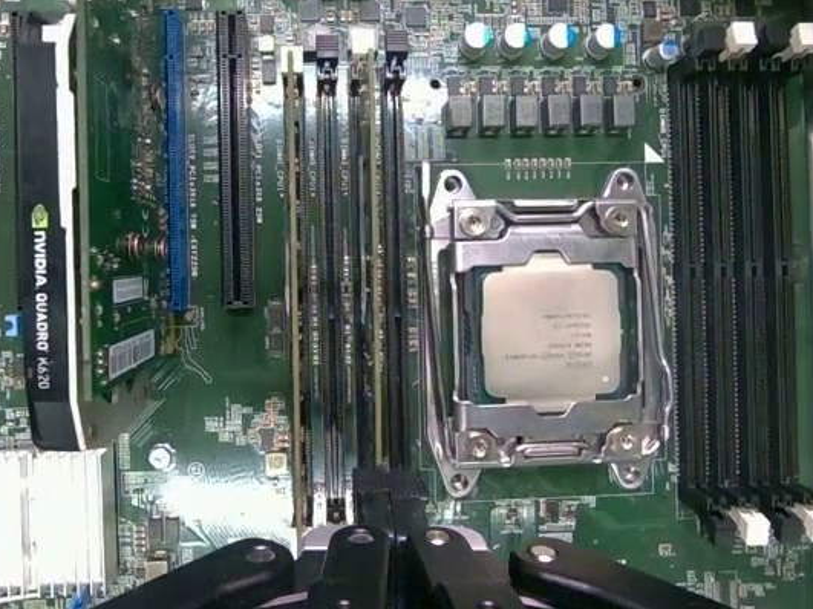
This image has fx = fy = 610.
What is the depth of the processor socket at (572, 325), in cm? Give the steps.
Physical size: about 7.6 cm
Endpoints: (422, 331), (661, 322)
Size in pixels = sqrt((661 - 422)^2 + (331 - 322)^2) = 239 px
Distance = focal length * physical size / size in pixels = 610 * 7.6 / 239 = 19.4 cm
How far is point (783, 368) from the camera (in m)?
0.192
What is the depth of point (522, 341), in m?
0.186
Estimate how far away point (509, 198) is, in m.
0.194
